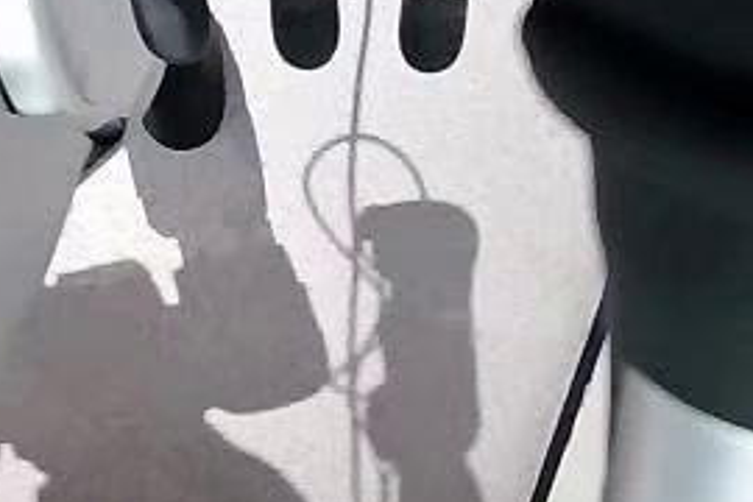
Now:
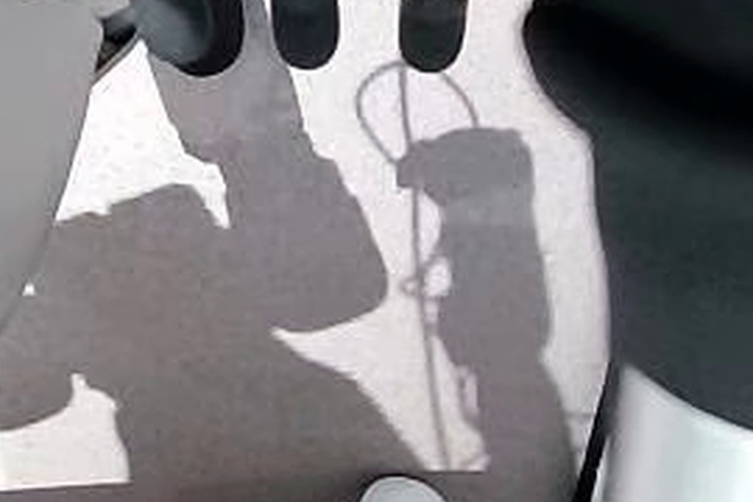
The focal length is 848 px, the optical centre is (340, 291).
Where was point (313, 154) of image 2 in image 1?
[267, 238]
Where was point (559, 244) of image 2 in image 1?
[495, 337]
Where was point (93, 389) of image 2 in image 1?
[20, 458]
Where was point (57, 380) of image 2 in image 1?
out of view
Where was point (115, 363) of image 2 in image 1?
[47, 432]
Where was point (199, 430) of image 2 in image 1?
[124, 500]
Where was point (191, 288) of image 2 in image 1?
[133, 357]
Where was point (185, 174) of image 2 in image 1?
[143, 248]
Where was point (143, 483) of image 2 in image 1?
out of view
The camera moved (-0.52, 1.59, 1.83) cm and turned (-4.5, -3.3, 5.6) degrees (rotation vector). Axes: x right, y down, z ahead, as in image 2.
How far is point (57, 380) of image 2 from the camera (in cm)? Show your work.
In image 1: out of view, so can't triangulate
Depth by eye ≈ 74.1 cm
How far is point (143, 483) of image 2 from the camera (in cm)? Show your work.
In image 1: out of view, so can't triangulate
Depth by eye ≈ 78.3 cm
